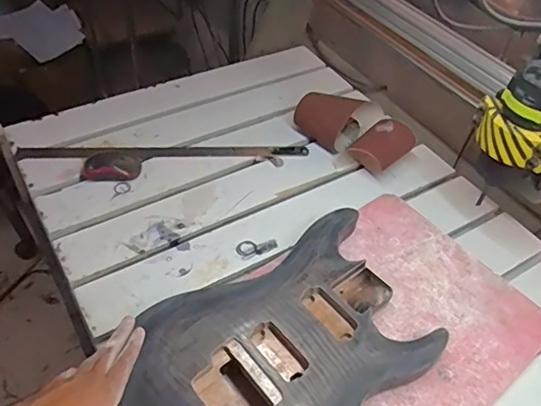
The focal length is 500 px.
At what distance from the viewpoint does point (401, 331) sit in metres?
0.70

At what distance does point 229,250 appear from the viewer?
2.584 feet

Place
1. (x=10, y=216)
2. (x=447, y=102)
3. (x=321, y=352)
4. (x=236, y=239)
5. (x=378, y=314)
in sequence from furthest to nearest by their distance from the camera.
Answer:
(x=10, y=216) → (x=447, y=102) → (x=236, y=239) → (x=378, y=314) → (x=321, y=352)

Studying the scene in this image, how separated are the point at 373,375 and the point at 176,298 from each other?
269 mm

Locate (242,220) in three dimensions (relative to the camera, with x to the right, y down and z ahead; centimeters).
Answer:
(-4.7, 2.8, 83.5)

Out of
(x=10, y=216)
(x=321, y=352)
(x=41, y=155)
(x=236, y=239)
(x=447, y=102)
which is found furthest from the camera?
(x=10, y=216)

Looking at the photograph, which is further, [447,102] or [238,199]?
[447,102]

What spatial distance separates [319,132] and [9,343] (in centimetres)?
119.3

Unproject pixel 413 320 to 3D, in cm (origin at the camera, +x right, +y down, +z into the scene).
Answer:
(20.1, 16.6, 71.2)

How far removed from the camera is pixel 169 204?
84.6 centimetres

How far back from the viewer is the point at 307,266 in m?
0.71

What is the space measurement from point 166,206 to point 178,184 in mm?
53

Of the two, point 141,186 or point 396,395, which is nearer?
point 396,395

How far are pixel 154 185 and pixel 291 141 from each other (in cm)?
27.3

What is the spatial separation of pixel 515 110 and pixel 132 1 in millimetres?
1540

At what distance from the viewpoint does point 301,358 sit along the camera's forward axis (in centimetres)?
63.6

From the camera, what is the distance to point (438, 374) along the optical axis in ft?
2.17

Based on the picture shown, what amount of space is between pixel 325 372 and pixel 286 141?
0.49 m

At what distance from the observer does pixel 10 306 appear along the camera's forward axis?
5.133ft

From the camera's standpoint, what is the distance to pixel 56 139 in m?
0.93

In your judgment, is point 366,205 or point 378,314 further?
point 366,205

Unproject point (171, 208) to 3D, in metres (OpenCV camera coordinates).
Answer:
(-0.165, 0.010, 0.836)

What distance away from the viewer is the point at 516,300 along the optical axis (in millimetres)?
745
